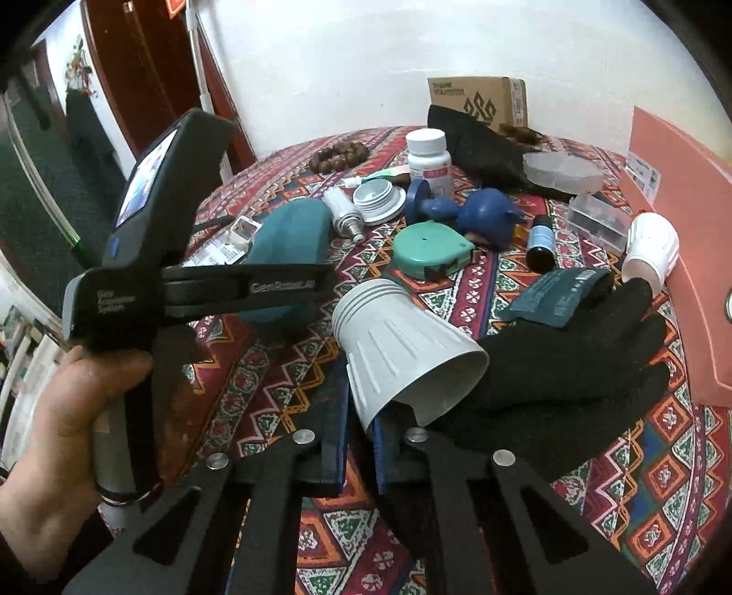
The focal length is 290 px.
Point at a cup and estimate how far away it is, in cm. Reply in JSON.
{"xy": [403, 348], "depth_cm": 8.7}
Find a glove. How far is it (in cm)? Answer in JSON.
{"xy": [572, 366], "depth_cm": 11.4}
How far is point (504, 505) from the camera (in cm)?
4.2
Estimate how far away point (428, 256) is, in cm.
20.0
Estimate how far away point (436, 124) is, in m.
0.279
